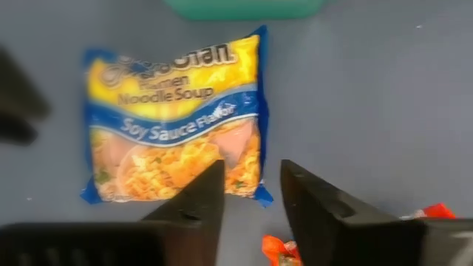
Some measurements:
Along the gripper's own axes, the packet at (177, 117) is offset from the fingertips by 4.8 centimeters to the left, 0.9 centimeters up and 5.5 centimeters forward.
